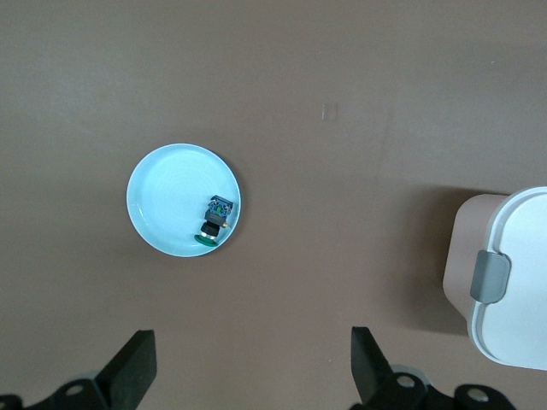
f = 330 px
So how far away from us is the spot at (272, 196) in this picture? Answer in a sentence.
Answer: The image puts the spot at (272, 196) at a depth of 21.4 inches.
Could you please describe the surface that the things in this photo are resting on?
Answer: They are resting on a plain, smooth, brownish-grey surface.
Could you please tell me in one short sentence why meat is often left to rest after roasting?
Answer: Resting lets the juices settle back into the meat, so less is lost when it is cut.
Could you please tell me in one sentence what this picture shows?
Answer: A small dark electronic-looking part with a green end sits on a round light-blue plate, with a pale lidded container at the right and two black gripper fingers along the bottom edge.
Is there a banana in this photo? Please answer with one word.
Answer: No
